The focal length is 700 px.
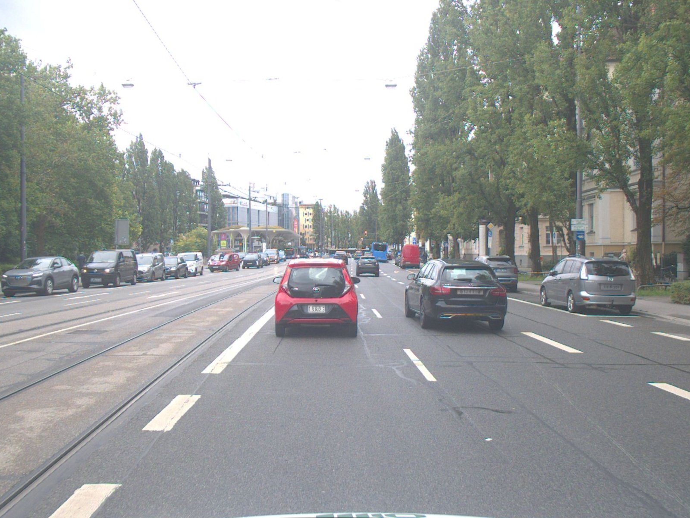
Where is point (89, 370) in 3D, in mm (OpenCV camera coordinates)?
(-3397, 1412, 9205)

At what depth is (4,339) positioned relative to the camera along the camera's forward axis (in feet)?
42.5

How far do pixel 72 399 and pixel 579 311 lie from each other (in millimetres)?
16656

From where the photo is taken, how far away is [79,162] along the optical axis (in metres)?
61.9

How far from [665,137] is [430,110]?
186ft

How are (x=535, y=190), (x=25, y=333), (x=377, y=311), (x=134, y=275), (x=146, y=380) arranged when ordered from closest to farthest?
1. (x=146, y=380)
2. (x=25, y=333)
3. (x=377, y=311)
4. (x=535, y=190)
5. (x=134, y=275)

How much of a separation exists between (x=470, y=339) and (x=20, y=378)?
8.03 m

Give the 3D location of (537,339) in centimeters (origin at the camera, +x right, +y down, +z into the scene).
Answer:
(372, 147, 1352)

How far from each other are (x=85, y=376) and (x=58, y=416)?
235 centimetres

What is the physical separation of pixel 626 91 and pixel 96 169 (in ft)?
167

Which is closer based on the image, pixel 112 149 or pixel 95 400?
pixel 95 400

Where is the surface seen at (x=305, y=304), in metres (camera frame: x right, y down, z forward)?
(-0.73, 0.80, 12.74)

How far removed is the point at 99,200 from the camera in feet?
226

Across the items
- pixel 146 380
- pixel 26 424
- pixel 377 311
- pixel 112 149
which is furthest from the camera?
pixel 112 149

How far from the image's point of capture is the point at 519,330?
1500 centimetres

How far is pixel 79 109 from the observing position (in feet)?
226

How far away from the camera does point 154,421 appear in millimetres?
6400

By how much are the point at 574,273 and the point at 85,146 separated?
53229 mm

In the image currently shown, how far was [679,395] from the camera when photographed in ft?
26.8

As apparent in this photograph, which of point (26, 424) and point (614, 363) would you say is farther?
point (614, 363)

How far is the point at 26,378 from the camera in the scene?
8813 mm

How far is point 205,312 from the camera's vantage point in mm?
18860
